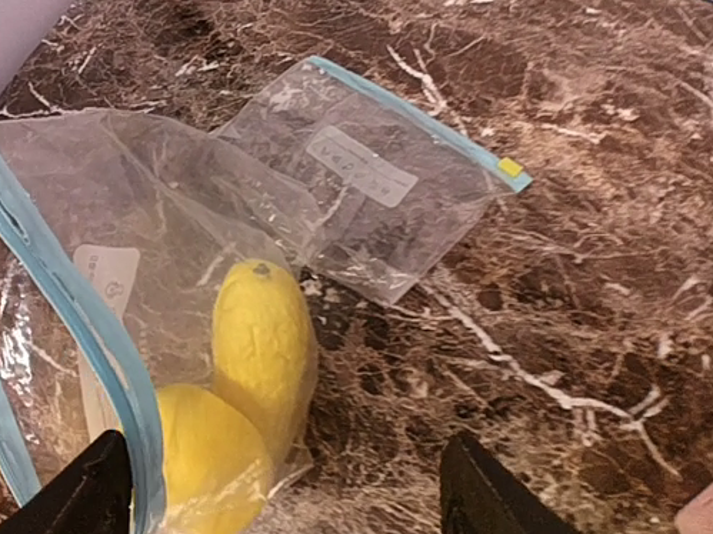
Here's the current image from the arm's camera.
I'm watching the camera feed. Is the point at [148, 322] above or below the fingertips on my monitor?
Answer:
In the photo, the point at [148, 322] is above the fingertips.
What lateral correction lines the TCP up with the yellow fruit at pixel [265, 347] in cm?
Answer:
1.0 cm left to line up with the yellow fruit at pixel [265, 347].
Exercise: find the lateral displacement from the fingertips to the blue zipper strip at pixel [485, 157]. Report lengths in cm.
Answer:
Maybe 12.8 cm right.
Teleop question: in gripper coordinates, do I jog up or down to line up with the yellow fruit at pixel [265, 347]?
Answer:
In gripper coordinates, the vertical direction toward the yellow fruit at pixel [265, 347] is down.
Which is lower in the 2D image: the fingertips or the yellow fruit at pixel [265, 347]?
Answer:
In the 2D image, the fingertips appear lower than the yellow fruit at pixel [265, 347].
